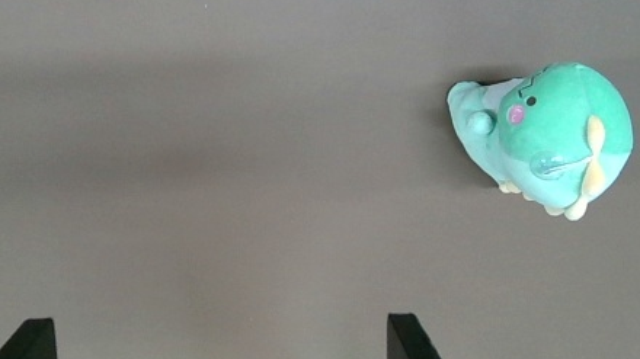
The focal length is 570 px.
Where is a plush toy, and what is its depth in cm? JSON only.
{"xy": [552, 134], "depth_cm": 44.9}
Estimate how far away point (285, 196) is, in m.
0.647
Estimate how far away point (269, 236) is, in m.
0.660
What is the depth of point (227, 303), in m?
0.683
